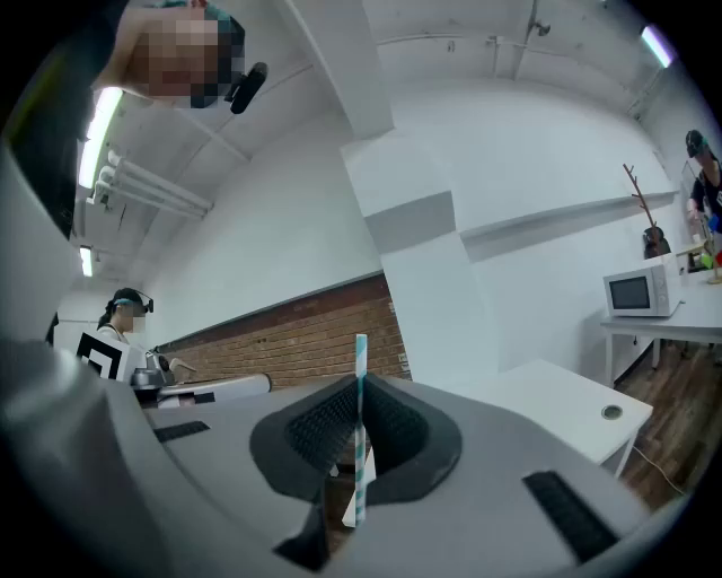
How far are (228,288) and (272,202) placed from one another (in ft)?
2.60

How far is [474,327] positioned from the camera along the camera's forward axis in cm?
68.9

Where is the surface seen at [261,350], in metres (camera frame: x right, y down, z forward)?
(-0.808, 0.505, 1.212)

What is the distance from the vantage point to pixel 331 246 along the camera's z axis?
0.99 m

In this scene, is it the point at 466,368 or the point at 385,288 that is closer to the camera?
the point at 466,368

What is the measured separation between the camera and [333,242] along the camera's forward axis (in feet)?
3.26

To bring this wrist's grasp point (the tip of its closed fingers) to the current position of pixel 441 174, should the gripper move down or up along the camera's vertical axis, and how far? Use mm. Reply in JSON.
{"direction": "up", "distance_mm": 576}

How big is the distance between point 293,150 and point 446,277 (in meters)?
1.62

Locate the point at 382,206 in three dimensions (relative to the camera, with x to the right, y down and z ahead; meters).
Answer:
(0.095, -0.364, 0.711)

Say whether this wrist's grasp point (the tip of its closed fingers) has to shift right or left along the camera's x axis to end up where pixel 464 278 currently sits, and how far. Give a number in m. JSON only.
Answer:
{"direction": "right", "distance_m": 0.488}

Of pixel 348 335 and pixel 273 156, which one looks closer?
pixel 348 335

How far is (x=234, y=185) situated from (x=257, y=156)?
400mm

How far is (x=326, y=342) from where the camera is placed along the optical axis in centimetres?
107.5

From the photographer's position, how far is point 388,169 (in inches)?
28.63

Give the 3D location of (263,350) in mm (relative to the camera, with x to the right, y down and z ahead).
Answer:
(-783, 500, 1205)

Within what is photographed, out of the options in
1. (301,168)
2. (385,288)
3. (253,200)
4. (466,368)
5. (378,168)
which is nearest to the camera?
(466,368)

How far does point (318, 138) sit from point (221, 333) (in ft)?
6.62

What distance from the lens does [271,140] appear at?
4.391ft

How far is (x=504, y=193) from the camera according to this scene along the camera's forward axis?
29.12 inches

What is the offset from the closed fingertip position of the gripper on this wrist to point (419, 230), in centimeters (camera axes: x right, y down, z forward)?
(28.2, -32.6, 66.3)

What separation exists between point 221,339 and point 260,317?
2.063ft

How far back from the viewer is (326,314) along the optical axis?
1.10m

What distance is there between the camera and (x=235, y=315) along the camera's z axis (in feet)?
3.80

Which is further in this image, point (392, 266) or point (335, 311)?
point (335, 311)

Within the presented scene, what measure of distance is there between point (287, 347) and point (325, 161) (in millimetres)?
1409

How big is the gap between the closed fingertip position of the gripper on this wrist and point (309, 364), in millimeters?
1144

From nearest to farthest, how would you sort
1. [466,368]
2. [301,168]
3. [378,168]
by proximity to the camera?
[466,368]
[378,168]
[301,168]
